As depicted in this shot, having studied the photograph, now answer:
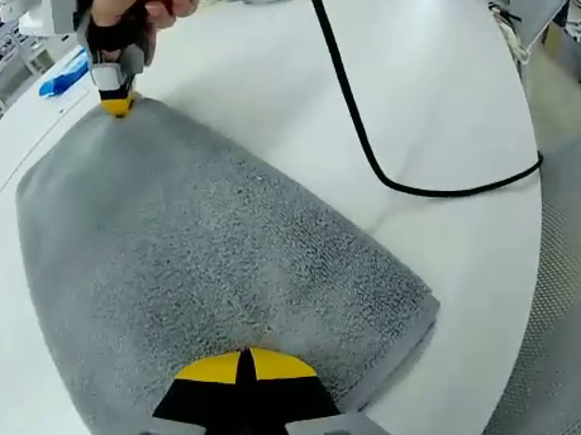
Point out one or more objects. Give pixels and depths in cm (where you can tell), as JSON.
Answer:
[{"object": "grey towel", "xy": [203, 249], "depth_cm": 13.7}, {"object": "black cable", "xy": [366, 149]}, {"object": "white table", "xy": [457, 73], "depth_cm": 22.9}]

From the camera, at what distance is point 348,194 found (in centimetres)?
16.0

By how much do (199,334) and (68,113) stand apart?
0.394 meters

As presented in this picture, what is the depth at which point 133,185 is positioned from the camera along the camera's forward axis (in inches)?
6.52

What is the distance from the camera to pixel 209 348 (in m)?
0.111

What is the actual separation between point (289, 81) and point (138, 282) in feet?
0.678

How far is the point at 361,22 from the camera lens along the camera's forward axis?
30.4cm

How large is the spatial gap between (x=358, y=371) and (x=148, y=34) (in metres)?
0.256

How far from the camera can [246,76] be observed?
238mm

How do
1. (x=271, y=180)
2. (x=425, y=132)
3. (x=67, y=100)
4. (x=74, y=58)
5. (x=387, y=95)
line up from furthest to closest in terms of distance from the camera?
(x=74, y=58) → (x=67, y=100) → (x=387, y=95) → (x=425, y=132) → (x=271, y=180)

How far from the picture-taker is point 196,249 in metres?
0.137

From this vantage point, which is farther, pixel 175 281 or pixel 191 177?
pixel 191 177

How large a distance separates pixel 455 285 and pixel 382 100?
0.155 metres

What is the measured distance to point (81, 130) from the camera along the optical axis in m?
0.215

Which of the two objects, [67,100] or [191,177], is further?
[67,100]

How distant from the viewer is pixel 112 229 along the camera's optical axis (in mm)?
149

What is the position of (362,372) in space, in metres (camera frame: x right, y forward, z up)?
(0.032, 0.097, -0.064)

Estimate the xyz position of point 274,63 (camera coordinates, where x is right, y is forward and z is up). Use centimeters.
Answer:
(-1.2, 24.6, 16.0)
